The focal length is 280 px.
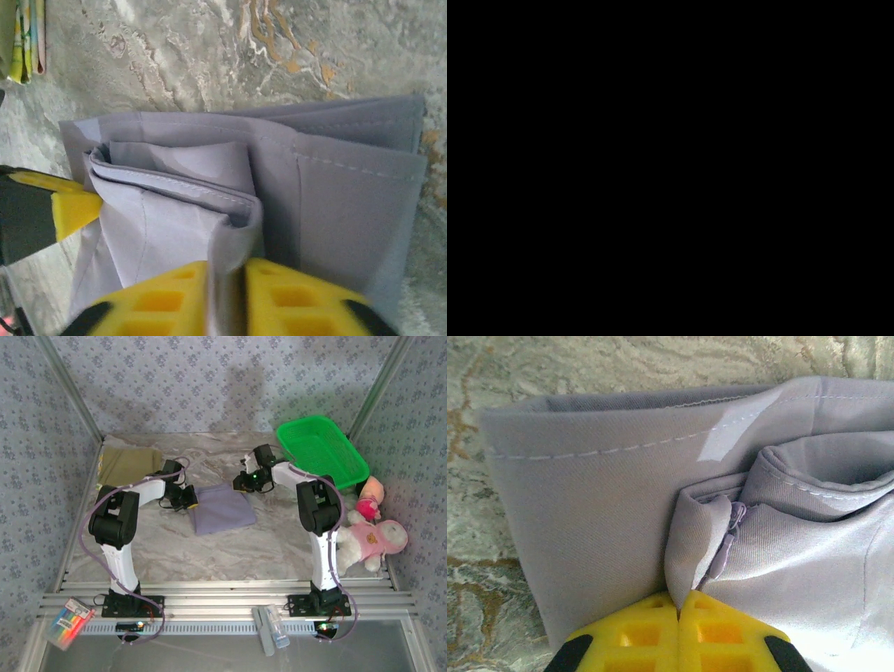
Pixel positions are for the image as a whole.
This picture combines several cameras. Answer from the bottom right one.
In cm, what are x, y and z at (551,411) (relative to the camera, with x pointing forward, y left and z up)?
(6.0, 2.7, 2.0)

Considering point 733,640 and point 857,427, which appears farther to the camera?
point 857,427

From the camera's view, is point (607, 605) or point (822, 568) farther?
point (822, 568)

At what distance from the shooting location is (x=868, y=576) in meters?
0.133

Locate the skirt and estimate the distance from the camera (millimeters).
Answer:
(600, 490), 62 millimeters

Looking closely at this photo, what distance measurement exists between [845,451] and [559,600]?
0.353 feet

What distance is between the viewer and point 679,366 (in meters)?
0.073

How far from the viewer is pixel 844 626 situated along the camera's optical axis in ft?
0.453

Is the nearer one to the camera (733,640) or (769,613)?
(733,640)

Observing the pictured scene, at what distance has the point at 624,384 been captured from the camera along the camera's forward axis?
0.223ft

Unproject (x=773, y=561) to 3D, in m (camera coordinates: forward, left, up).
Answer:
(0.089, -0.033, -0.018)

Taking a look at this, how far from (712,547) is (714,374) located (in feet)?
0.164

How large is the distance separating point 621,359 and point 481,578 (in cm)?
6.3

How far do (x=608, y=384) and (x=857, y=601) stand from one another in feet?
0.497

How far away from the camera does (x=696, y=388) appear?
0.250 ft

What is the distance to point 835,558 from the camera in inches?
4.50

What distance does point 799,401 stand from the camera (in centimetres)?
9.0

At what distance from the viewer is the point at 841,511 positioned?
0.093 m
